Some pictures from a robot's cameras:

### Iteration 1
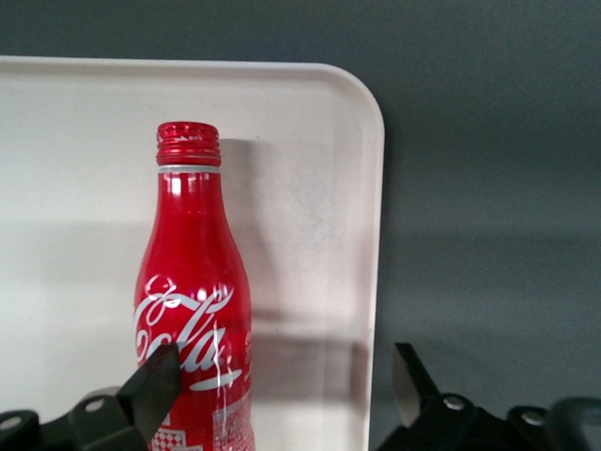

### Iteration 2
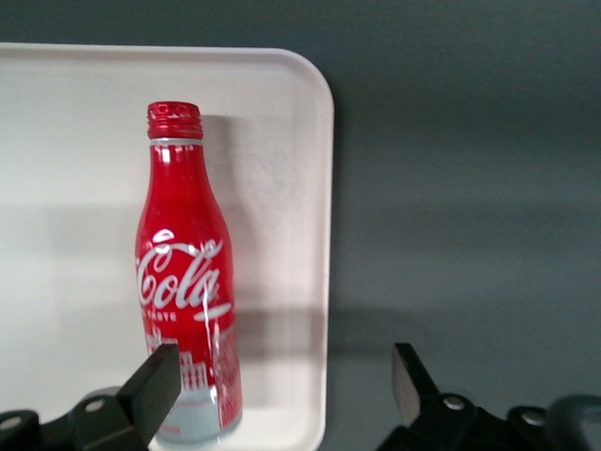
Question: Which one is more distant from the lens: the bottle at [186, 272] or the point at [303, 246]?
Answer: The point at [303, 246]

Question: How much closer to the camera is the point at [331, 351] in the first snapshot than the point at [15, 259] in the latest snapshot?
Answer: 0.032 metres

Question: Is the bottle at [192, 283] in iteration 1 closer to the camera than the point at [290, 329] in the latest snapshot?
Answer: Yep

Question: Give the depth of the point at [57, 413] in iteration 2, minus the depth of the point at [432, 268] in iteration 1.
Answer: 0.050 metres

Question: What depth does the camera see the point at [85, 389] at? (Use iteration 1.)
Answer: 0.201 metres

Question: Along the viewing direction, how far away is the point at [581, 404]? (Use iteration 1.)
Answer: 0.189 metres

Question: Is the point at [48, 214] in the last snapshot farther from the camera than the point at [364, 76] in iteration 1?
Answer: Yep

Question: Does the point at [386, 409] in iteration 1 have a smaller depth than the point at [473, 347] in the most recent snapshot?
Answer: Yep

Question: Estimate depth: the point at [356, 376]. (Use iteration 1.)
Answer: 0.194 metres

